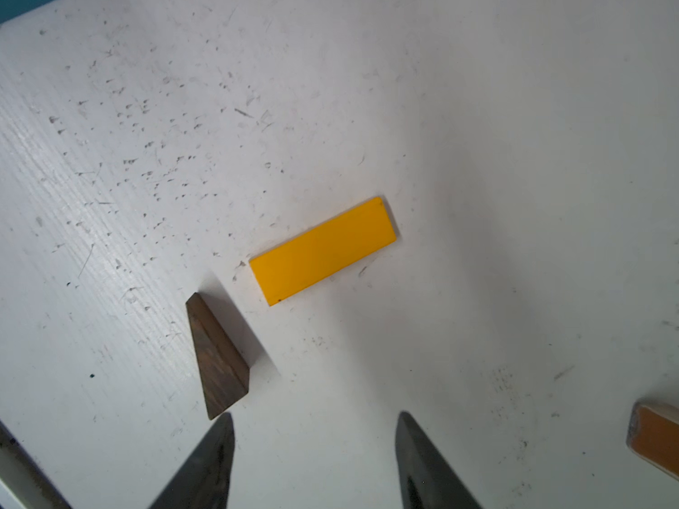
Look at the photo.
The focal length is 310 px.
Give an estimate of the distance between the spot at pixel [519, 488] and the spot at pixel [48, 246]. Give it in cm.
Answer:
37.8 centimeters.
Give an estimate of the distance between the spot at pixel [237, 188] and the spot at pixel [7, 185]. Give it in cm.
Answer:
12.3 centimeters.
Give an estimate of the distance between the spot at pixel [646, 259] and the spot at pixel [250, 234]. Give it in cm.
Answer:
32.7 centimeters.
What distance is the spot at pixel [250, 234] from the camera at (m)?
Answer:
0.189 meters.
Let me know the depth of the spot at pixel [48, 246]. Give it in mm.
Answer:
160 millimeters.
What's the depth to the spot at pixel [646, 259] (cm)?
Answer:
27.8 centimeters.
